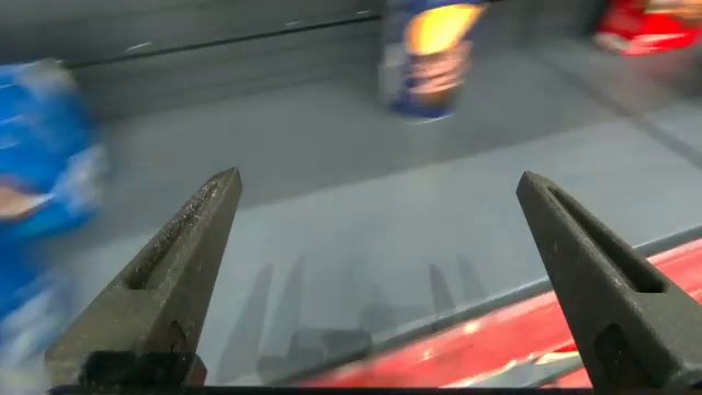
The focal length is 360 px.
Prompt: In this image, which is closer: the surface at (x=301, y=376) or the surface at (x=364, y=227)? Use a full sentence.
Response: The surface at (x=301, y=376) and the surface at (x=364, y=227) differ in depth, and the closer of them is the surface at (x=301, y=376).

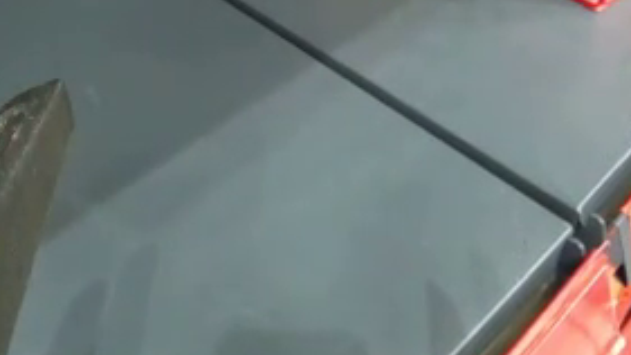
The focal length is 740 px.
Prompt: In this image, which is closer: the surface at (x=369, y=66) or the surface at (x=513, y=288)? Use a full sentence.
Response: The surface at (x=369, y=66) and the surface at (x=513, y=288) differ in depth, and the closer of them is the surface at (x=513, y=288).

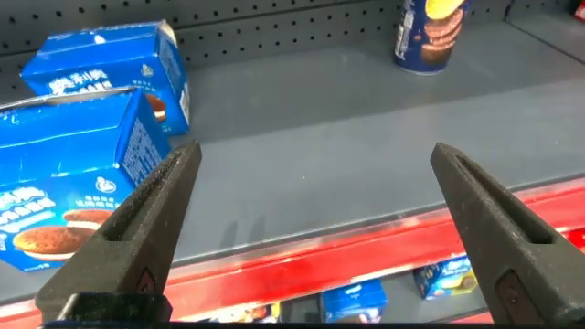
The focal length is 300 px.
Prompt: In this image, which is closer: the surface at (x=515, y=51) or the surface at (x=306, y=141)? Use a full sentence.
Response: The surface at (x=515, y=51) and the surface at (x=306, y=141) differ in depth, and the closer of them is the surface at (x=306, y=141).

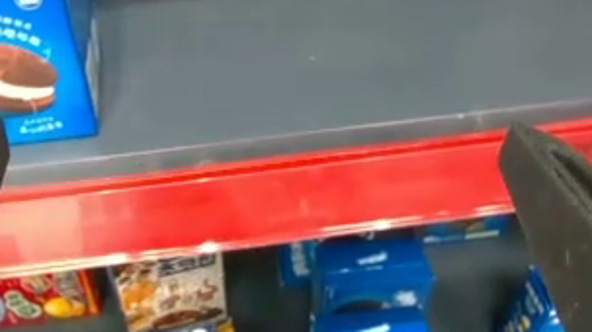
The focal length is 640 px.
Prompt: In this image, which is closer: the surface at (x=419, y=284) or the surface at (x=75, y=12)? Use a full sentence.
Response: The surface at (x=419, y=284) and the surface at (x=75, y=12) differ in depth, and the closer of them is the surface at (x=75, y=12).

